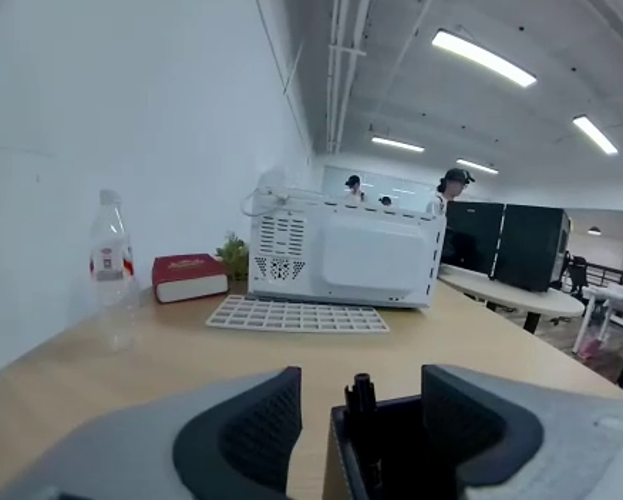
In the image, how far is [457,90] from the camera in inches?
118.30

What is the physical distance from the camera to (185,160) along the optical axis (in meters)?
0.802

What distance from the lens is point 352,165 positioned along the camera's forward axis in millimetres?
5468

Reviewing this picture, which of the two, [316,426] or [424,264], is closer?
[316,426]

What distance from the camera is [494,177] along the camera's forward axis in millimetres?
4936

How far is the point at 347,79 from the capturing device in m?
2.330

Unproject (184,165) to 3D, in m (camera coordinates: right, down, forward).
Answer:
(-0.512, -0.329, 0.801)

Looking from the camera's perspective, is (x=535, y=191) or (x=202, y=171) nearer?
(x=202, y=171)

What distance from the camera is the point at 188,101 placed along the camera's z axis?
0.712 meters

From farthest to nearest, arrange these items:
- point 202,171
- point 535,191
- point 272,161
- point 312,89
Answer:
point 535,191
point 312,89
point 272,161
point 202,171

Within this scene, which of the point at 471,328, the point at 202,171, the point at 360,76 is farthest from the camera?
the point at 360,76

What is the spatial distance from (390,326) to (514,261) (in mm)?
1094

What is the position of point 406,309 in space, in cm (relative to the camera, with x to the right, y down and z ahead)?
(25.0, 16.2, 52.0)

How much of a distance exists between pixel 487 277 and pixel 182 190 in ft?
5.692

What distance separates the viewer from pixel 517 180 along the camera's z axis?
4414 millimetres

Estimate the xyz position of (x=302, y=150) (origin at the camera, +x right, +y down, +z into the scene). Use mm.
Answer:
(-194, -1655, 3462)

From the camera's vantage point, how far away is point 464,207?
4.026 feet

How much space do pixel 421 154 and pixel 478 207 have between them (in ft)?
16.385

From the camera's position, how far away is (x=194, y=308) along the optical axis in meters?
0.452

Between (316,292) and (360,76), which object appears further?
(360,76)

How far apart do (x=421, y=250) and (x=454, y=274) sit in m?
0.901

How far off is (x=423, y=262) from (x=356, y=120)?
576.7cm

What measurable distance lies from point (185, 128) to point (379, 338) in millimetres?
966
